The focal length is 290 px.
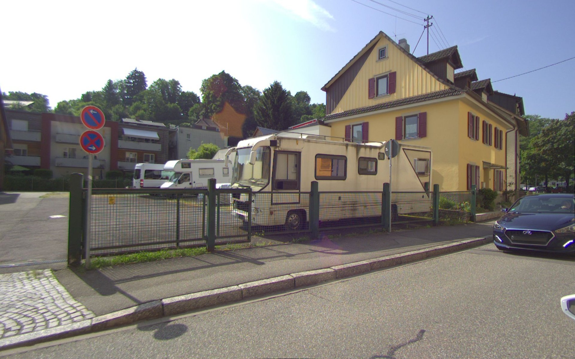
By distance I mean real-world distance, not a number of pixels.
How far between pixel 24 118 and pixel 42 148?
15.2 feet

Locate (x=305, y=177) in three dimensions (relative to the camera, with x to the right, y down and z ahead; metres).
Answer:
(0.52, -0.13, 9.43)

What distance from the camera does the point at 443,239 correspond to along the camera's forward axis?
835 centimetres

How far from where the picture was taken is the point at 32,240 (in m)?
7.37

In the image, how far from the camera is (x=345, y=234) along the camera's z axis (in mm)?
8959

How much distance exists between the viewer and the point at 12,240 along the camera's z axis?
7.38m

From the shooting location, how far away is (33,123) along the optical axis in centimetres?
3874

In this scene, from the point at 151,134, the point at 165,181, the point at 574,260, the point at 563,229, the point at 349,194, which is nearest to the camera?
the point at 574,260

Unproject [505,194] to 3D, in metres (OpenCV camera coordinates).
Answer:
(17.24, 1.03, 23.54)

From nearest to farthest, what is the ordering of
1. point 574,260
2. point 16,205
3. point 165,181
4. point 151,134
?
1. point 574,260
2. point 16,205
3. point 165,181
4. point 151,134

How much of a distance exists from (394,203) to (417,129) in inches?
241

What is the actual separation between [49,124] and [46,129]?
45.6 inches

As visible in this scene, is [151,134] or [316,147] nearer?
[316,147]

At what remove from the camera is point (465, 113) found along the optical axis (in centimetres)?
1578

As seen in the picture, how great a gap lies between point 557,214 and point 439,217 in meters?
6.28

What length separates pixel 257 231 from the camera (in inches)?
369

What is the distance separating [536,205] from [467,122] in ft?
25.7

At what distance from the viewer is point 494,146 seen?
65.2ft

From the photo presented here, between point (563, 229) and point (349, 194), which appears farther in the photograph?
point (349, 194)

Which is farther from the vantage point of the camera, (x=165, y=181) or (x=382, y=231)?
(x=165, y=181)

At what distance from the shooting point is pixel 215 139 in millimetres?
57525

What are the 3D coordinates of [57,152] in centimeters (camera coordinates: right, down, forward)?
(-3098, -371, 3943)

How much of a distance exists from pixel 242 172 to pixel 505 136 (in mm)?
23510
